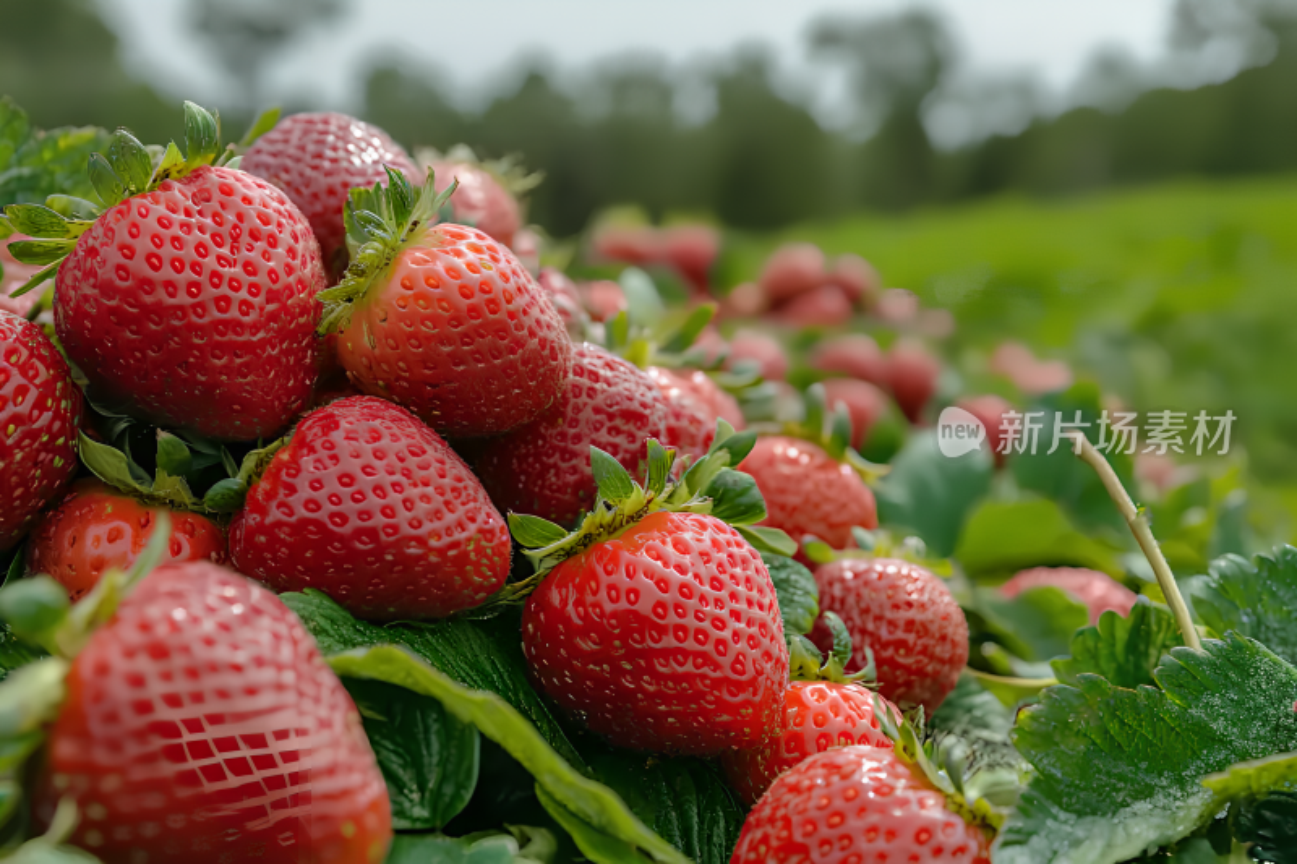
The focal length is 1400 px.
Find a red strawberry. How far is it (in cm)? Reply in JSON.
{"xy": [373, 516], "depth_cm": 18.6}
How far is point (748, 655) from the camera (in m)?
0.193
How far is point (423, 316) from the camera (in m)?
0.195
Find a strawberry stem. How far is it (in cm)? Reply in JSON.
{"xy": [1140, 537], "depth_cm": 22.0}
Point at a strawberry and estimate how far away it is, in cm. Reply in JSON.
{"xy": [211, 736], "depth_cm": 15.2}
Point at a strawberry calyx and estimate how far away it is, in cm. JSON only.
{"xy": [654, 498], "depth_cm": 20.2}
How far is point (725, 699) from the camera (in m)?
0.191
